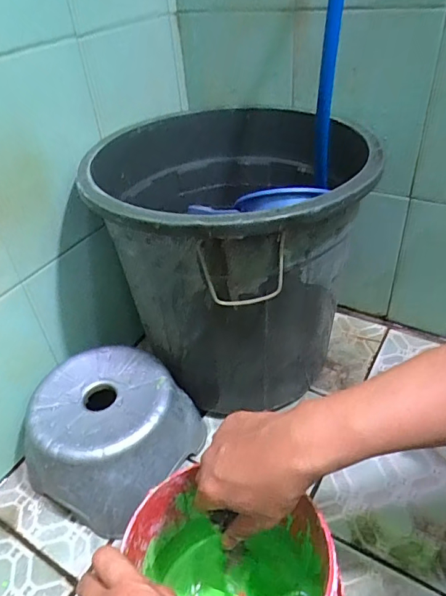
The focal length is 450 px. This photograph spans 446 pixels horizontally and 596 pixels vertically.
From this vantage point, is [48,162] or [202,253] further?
[48,162]

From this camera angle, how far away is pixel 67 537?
1.939 ft

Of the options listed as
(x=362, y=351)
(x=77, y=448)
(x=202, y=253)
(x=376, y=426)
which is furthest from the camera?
(x=362, y=351)

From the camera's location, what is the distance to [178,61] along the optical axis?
0.90 metres

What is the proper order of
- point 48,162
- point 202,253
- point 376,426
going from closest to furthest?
point 376,426 < point 202,253 < point 48,162

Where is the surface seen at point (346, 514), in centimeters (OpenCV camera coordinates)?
(15.9, 27.8, 58.5)

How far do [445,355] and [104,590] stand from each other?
0.30 m

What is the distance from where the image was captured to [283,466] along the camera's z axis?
332 millimetres

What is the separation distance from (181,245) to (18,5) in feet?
1.53

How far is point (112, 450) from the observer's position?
1.776 feet

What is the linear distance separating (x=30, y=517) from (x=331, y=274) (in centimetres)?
51.9

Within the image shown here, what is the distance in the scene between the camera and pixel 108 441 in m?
0.55

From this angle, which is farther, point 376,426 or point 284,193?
point 284,193

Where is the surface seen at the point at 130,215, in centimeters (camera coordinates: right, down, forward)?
(-9.5, -8.5, 47.0)

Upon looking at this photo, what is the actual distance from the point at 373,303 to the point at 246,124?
39.4 centimetres

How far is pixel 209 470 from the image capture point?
36.8 cm

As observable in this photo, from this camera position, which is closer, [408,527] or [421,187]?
[408,527]

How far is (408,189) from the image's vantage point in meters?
0.70

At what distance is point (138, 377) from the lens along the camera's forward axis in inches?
24.68

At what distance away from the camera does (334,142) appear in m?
0.73

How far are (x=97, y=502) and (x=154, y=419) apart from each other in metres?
0.12

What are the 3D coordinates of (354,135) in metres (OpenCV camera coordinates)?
(0.208, -0.257, 0.718)

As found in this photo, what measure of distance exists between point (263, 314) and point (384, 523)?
0.31 m
